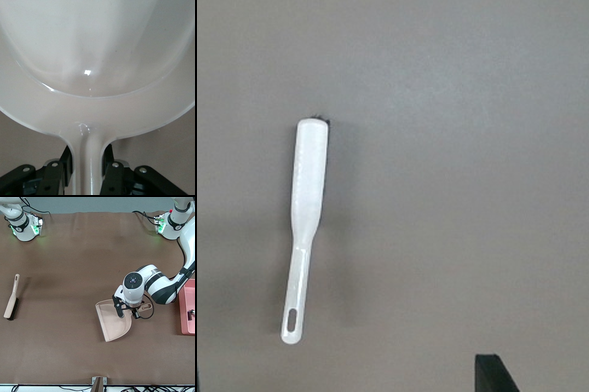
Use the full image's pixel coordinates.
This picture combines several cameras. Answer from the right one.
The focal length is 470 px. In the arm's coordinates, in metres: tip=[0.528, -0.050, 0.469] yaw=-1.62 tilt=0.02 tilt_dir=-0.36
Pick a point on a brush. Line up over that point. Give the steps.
Brush: at (305, 208)
Going straight down, the gripper lands at: (354, 204)
Gap right in the image ≈ -0.061 m
Gap up in the image ≈ 0.001 m
Image right, in the arm's axes = (cos(yaw), sin(yaw)) = (cos(-1.62), sin(-1.62)) = (-0.049, -0.999)
Image up, in the arm's axes = (-sin(yaw), cos(yaw)) = (0.999, -0.049)
Move = gap right · image right + gap up · image up = -0.061 · (-0.049, -0.999) + 0.001 · (0.999, -0.049) = (0.004, 0.061) m
Goal = tip + move = (0.528, -0.050) + (0.004, 0.061) = (0.532, 0.011) m
Length of the move = √(0.004² + 0.061²) = 0.061 m
Lined up before the move (within 0.02 m)? 0.061 ≥ 0.02, so no
